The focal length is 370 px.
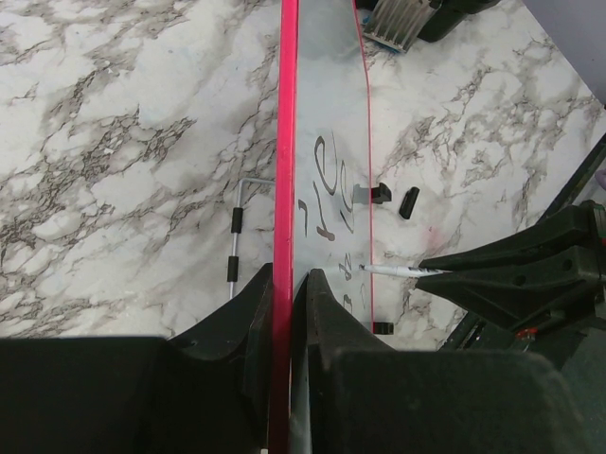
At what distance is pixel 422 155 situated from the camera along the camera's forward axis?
0.47 m

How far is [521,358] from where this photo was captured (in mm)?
34

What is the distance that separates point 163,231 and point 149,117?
0.12 m

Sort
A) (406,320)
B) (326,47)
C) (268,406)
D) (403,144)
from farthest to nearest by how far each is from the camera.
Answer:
(403,144) > (406,320) > (326,47) > (268,406)

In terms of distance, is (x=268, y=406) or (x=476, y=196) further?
(x=476, y=196)

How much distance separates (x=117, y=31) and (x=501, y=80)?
0.51m

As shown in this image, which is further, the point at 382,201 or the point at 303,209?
the point at 382,201

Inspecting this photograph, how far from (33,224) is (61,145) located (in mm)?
79

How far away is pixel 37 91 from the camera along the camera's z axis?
34.8 cm

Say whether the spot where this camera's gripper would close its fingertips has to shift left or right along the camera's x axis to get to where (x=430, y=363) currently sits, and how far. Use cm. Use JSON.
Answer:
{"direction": "right", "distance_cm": 1.8}

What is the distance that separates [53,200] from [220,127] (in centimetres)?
17.4

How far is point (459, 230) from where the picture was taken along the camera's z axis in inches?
18.58

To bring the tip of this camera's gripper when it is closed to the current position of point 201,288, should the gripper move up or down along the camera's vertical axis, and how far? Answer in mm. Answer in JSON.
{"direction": "down", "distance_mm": 37}

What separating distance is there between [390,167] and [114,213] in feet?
1.02

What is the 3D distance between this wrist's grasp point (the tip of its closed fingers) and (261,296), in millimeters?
40

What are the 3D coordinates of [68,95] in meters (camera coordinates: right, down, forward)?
(-0.230, -0.133, 0.356)

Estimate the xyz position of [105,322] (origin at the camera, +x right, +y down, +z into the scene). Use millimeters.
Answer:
(-181, 82, 333)

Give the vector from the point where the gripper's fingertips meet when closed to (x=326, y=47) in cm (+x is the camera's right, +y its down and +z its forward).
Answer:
(1.7, -11.3, 4.0)

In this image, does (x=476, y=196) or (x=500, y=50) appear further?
(x=500, y=50)

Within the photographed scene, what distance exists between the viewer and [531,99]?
55.6 cm

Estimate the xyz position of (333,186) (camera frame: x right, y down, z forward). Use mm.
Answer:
(15, -24, 202)

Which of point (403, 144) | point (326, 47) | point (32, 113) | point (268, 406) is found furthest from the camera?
point (403, 144)

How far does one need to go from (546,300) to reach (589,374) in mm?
360

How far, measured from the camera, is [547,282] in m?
0.23

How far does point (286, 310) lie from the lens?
0.370ft

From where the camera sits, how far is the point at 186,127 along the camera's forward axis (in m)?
0.39

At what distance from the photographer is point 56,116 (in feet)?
1.15
